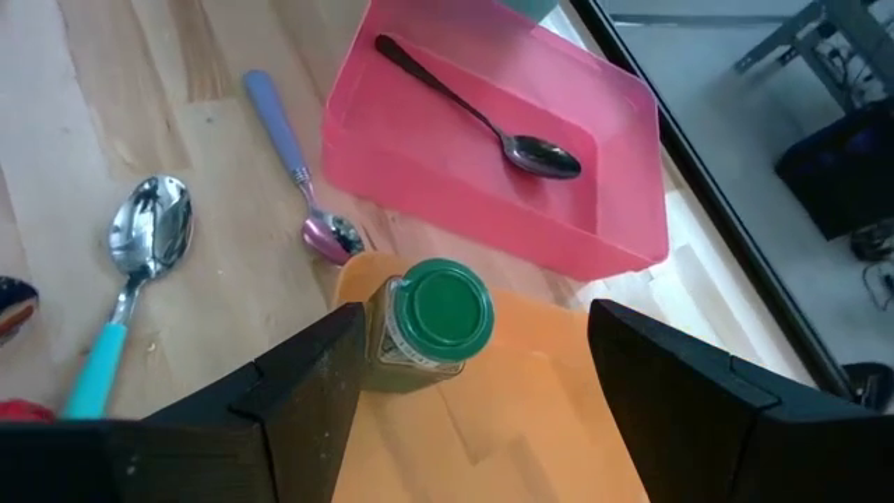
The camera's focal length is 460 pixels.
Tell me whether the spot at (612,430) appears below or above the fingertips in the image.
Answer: Below
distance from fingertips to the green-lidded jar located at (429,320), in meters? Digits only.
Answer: 0.075
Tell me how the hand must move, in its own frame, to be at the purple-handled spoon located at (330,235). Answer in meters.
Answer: 0.082 to the left, 0.036 down, 0.171 forward
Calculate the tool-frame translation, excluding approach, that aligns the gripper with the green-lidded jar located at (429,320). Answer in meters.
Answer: 0.017 to the left, 0.035 down
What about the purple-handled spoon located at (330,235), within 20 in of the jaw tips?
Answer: Yes
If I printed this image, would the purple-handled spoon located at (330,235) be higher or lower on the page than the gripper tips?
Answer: Higher
